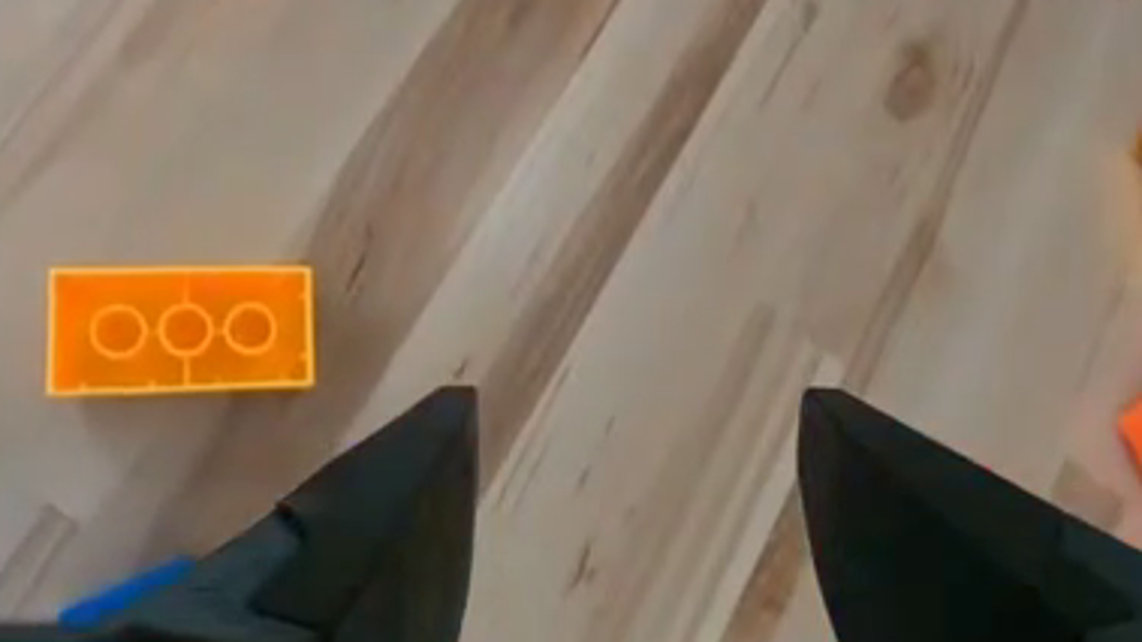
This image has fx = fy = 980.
Q: How wide is the yellow-orange block @ 158,330, for grasping purposes?
A: I'd say 3.1 cm.
Q: Tell me the distance from the camera to the yellow-orange block @ 158,330.
A: 24.6 cm.
Q: Let me know the length of the yellow-orange block @ 158,330.
A: I'd put the yellow-orange block @ 158,330 at 6.3 cm.
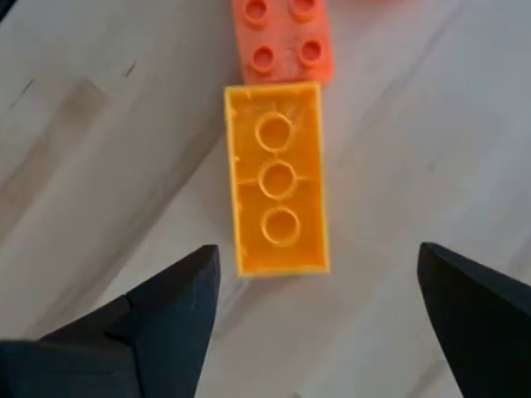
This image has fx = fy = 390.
Q: How wide is the orange block @ 272,110, for grasping purposes?
A: I'd say 3.2 cm.
Q: Tell me the distance from the camera to the orange block @ 272,110.
A: 13.8 cm.
Q: Let me know the length of the orange block @ 272,110.
A: I'd put the orange block @ 272,110 at 6.7 cm.
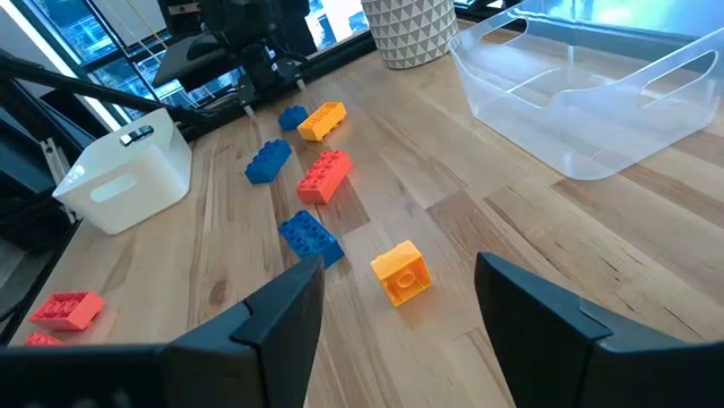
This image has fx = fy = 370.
Q: How wide is the red-orange block @ 318,186, for grasping purposes?
A: I'd say 3.4 cm.
Q: Tell me the distance from the camera to the small orange block @ 398,265.
A: 24.3 cm.
Q: Let me know the length of the red-orange block @ 318,186.
A: I'd put the red-orange block @ 318,186 at 6.7 cm.
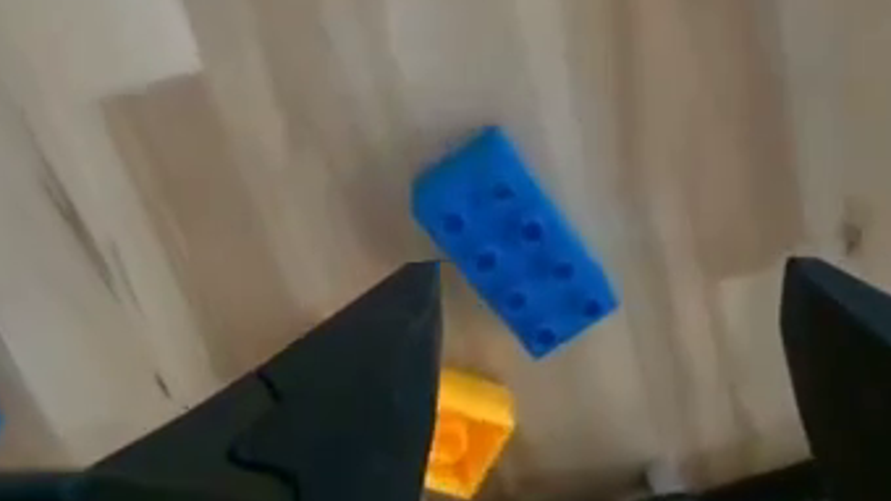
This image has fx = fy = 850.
Q: How wide is the small blue plastic brick @ 499,226, for grasping purposes?
A: I'd say 3.2 cm.
Q: Tell me the distance from the camera to the small blue plastic brick @ 499,226.
A: 24.7 cm.
Q: Let me know the length of the small blue plastic brick @ 499,226.
A: I'd put the small blue plastic brick @ 499,226 at 6.8 cm.
